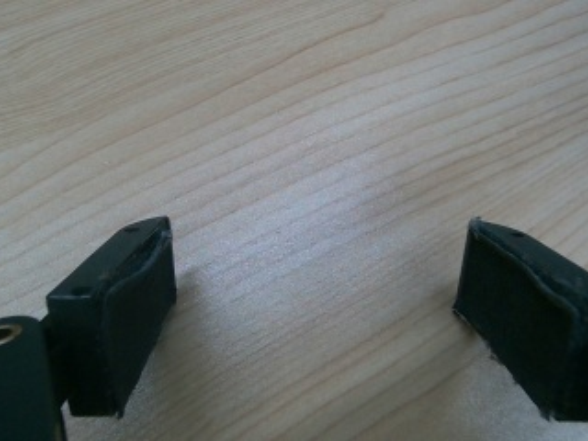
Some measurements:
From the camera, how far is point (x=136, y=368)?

0.071 metres.

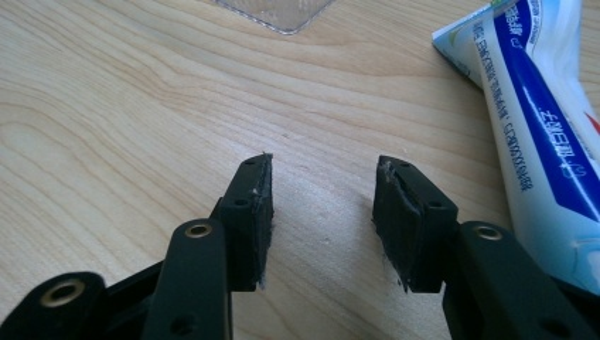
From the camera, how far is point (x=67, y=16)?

0.168 metres.

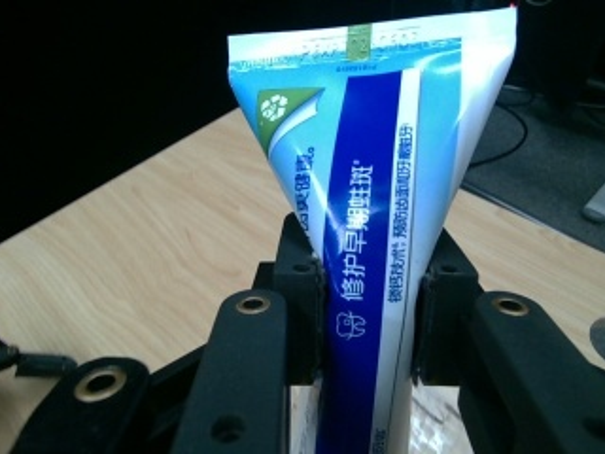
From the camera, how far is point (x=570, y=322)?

0.327 metres.

